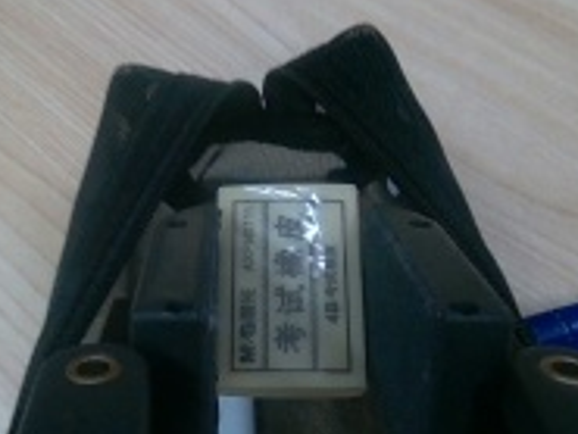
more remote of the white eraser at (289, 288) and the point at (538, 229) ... point at (538, 229)
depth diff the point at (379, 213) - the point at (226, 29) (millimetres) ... -126
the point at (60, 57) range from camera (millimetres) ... 226
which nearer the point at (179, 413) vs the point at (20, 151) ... point at (179, 413)
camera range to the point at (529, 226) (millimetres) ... 196
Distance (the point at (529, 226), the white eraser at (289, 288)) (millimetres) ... 111
